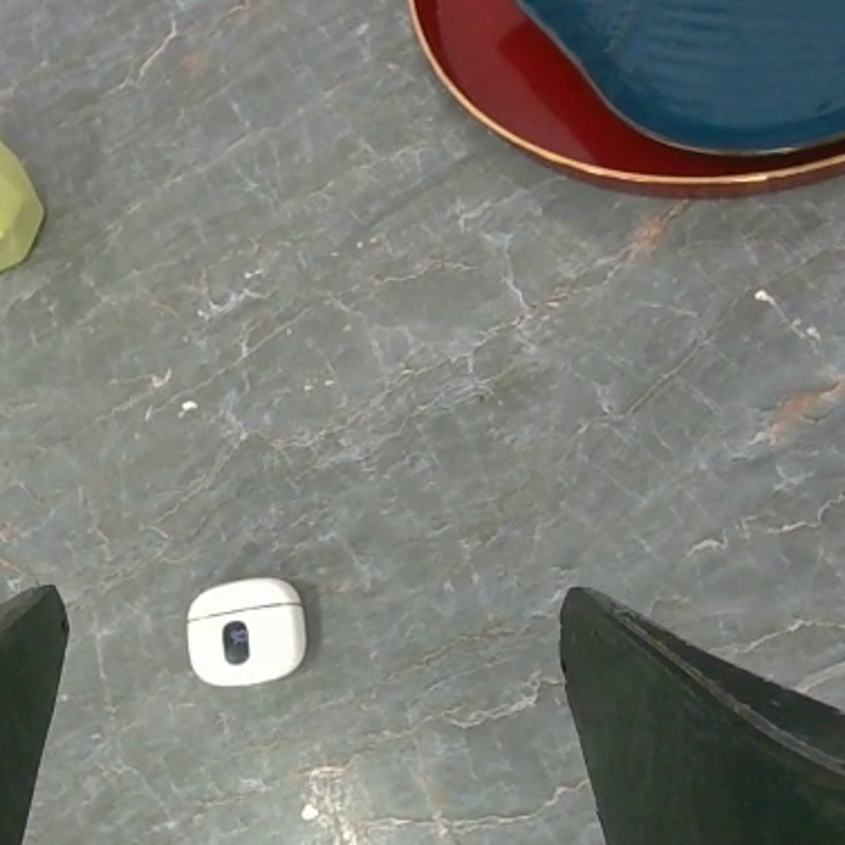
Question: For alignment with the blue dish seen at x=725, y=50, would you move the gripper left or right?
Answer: Right, judging by the image.

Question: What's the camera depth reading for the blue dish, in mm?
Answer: The camera is 373 mm from the blue dish.

